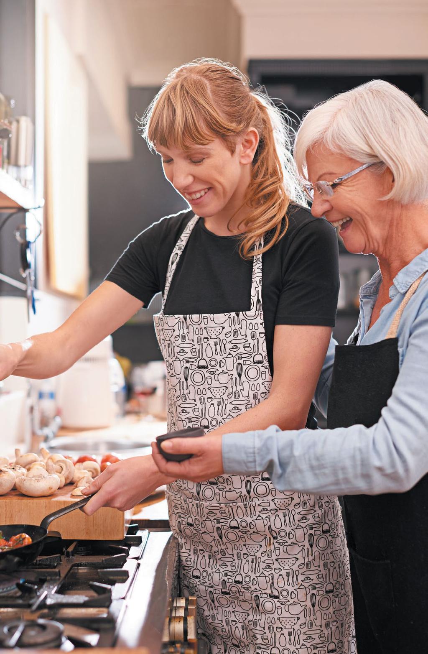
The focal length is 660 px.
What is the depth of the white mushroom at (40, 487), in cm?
111.9
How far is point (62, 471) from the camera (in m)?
1.219
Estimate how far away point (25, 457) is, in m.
1.286
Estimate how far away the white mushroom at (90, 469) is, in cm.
130.1
